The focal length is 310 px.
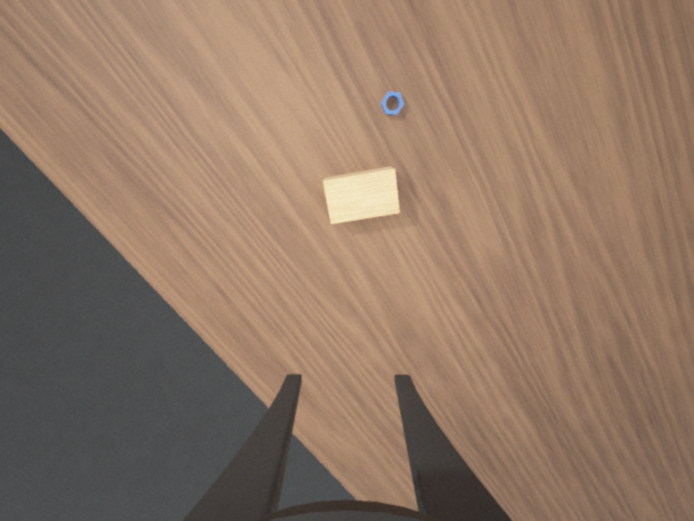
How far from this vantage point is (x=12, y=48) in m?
0.198

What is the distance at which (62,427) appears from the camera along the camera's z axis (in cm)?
140.8

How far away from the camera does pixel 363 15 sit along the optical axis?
190 millimetres

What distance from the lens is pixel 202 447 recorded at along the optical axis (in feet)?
4.748

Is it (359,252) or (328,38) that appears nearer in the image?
(328,38)

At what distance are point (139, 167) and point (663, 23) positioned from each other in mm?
353

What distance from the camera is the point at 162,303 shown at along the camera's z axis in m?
1.181

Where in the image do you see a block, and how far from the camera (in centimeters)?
(361,194), 20.5 centimeters

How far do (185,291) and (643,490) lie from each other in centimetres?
51.4

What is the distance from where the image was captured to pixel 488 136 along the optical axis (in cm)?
21.4

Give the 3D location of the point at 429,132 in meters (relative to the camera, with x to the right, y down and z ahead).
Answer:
(0.057, -0.087, 0.213)

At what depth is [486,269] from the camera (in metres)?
0.248

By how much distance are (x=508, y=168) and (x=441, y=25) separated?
10.2cm

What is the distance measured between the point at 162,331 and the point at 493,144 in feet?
4.451

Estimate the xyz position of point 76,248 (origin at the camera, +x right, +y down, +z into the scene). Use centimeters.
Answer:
(-96.3, -4.4, 110.5)

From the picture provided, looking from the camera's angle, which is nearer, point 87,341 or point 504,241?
point 504,241

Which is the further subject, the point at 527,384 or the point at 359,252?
the point at 527,384

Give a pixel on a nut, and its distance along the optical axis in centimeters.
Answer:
(399, 103), 20.1 centimeters

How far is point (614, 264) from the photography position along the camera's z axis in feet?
0.807
